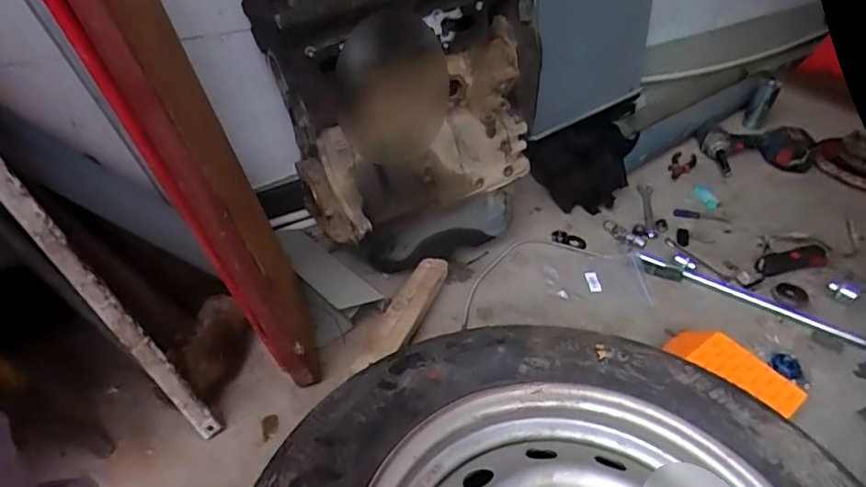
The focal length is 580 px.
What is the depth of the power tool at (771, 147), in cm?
148.0
